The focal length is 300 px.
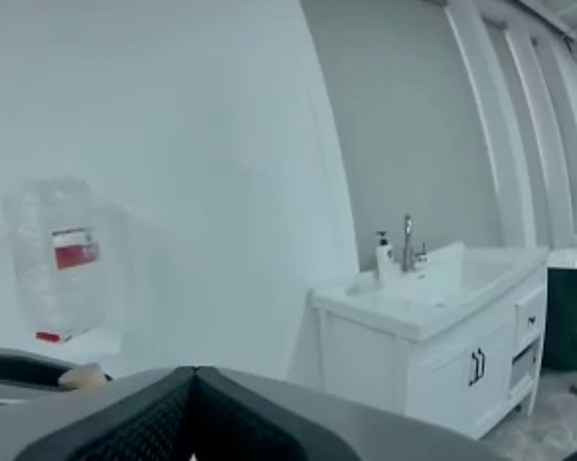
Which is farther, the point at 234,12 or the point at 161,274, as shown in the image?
the point at 234,12

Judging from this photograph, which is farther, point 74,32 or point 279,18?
point 279,18

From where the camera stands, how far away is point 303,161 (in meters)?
1.253

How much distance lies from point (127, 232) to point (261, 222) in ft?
1.679

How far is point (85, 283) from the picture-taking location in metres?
0.703

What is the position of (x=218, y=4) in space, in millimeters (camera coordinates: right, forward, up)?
(-257, 1119, 1011)

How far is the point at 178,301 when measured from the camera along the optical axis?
1018 millimetres

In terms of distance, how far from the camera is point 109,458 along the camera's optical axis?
0.056m

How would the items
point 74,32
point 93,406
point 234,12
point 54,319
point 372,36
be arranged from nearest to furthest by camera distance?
point 93,406 → point 54,319 → point 74,32 → point 234,12 → point 372,36

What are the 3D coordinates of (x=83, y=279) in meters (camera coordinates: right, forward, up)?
(-0.564, 0.698, -0.146)

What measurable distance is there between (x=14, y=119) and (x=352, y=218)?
152.5cm

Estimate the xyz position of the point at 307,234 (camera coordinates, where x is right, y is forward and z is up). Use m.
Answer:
(0.078, 1.249, -0.016)

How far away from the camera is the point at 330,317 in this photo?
117.2cm

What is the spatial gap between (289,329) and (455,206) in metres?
1.370

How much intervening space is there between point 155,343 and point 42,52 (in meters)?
1.243

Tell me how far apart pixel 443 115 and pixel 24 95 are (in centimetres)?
232.0

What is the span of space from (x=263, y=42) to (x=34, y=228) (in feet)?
3.874

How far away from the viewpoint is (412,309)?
928 millimetres

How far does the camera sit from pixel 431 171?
5.886ft

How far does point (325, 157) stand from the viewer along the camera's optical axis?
1.301m

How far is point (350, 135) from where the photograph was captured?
1.514 meters

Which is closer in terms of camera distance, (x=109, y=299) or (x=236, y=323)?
(x=109, y=299)

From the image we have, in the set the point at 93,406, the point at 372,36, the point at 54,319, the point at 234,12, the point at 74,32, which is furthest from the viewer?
the point at 372,36
